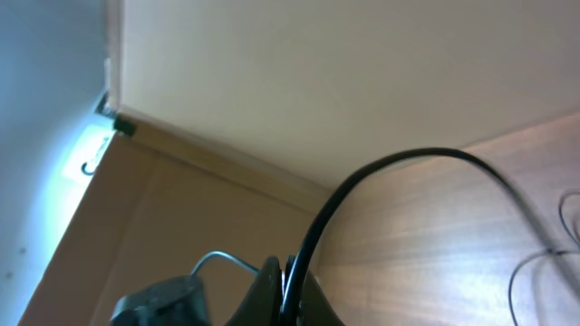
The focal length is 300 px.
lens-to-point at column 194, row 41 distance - 565 millimeters
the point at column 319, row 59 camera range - 536 millimeters
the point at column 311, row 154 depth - 883 millimeters
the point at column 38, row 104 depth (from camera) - 1937 millimeters
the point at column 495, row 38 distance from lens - 421 millimeters
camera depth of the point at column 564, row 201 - 475 millimeters
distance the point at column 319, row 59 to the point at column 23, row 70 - 2277 millimeters
